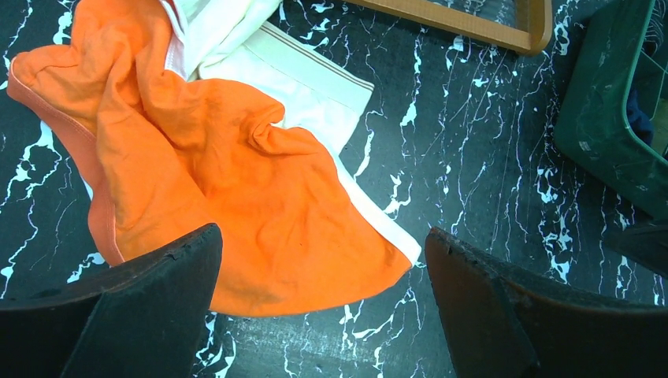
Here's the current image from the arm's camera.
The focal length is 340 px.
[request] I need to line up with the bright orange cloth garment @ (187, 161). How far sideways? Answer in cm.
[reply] 10.6 to the left
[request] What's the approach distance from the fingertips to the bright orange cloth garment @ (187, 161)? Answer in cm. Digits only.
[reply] 10.4
